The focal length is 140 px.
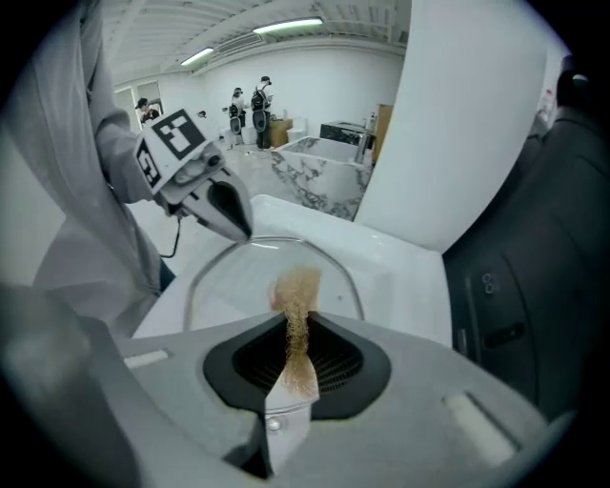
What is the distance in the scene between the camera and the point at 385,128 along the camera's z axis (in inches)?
35.34

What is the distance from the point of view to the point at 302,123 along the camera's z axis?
3064 mm

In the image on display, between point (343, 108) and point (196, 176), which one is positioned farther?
point (343, 108)

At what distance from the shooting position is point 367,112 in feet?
7.614

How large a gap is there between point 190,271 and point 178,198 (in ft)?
0.486

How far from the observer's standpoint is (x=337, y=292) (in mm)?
274

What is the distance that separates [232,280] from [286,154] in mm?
588

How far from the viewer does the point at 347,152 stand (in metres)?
0.830

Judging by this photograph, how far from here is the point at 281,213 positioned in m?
0.334

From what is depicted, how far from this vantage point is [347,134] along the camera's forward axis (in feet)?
3.634

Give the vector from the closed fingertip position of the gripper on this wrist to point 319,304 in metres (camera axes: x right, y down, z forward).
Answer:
(0.040, 0.074, 0.154)

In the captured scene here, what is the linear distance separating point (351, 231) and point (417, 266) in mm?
165

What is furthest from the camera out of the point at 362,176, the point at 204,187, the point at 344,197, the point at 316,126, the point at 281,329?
the point at 316,126

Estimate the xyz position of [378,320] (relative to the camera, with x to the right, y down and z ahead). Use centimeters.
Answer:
(13.8, 14.8, 22.1)

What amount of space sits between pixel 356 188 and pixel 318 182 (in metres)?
0.174

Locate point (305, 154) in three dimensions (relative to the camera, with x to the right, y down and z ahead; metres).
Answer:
(0.014, -0.372, 0.589)

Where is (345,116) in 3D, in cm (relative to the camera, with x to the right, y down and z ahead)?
(96.7, -272.5, 258.7)

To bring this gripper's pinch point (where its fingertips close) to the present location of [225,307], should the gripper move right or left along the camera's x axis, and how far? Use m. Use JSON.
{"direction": "left", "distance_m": 0.123}

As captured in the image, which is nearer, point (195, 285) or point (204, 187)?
point (204, 187)

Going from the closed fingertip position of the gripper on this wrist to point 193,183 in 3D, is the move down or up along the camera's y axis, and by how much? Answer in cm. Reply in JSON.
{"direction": "up", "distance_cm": 12.3}

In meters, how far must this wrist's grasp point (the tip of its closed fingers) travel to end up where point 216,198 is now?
0.190

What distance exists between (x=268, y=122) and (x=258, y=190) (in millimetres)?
2017

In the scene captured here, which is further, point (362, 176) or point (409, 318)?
point (362, 176)

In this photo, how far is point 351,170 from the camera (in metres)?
0.542

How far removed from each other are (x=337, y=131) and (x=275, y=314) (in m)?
1.502

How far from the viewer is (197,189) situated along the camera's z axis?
0.156 m

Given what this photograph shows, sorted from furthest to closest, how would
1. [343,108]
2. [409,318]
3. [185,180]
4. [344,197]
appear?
[343,108] > [344,197] > [409,318] > [185,180]
